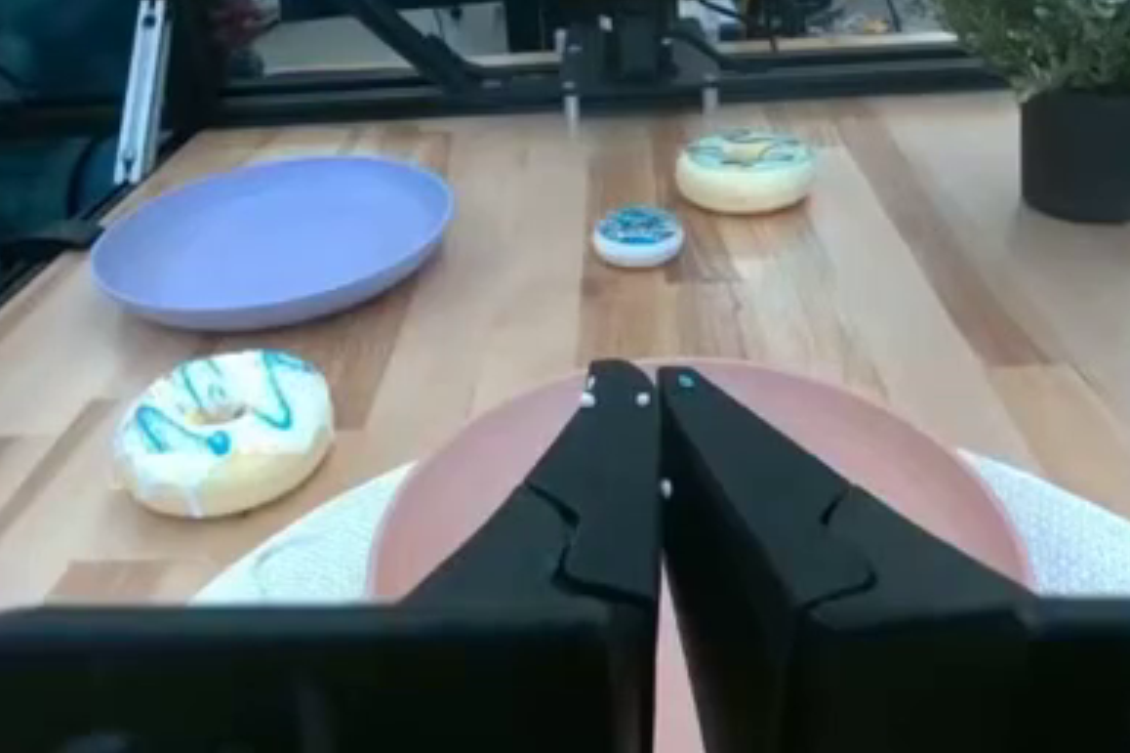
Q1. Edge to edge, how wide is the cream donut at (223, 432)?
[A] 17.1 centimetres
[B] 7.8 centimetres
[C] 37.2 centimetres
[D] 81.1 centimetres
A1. [B] 7.8 centimetres

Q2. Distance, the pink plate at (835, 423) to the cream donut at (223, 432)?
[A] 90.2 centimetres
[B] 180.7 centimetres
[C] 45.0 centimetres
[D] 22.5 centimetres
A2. [D] 22.5 centimetres

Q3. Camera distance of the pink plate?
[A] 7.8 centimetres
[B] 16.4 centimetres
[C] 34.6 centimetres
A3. [C] 34.6 centimetres

